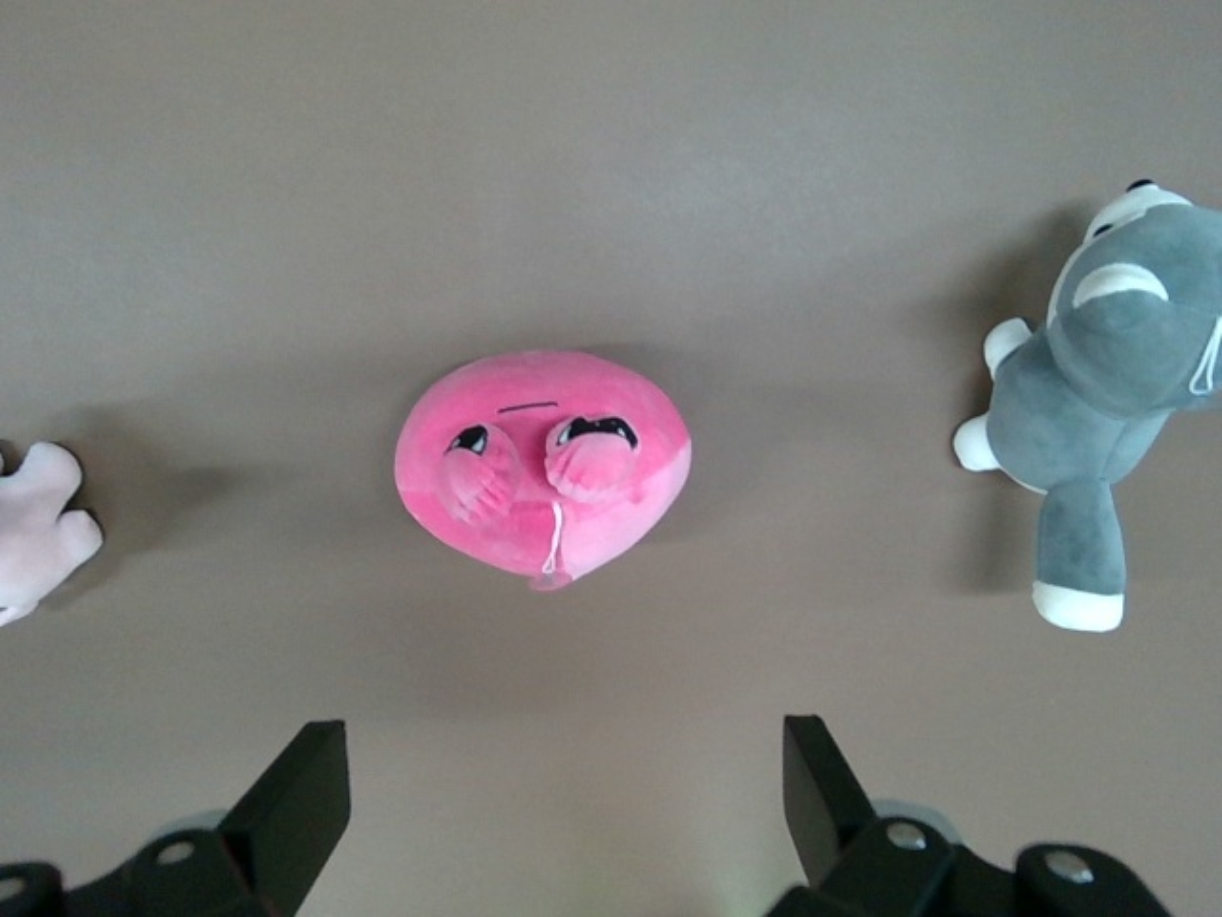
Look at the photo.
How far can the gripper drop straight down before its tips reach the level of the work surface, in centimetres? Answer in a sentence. I'd estimate 40 cm.
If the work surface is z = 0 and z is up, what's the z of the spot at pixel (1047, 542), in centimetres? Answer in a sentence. It's 9 cm up.
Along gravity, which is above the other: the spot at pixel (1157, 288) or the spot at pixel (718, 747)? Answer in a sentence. It's the spot at pixel (1157, 288).
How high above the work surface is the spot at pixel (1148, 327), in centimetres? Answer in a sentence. Its height is 15 cm.
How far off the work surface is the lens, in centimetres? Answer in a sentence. The camera is at 54 cm.
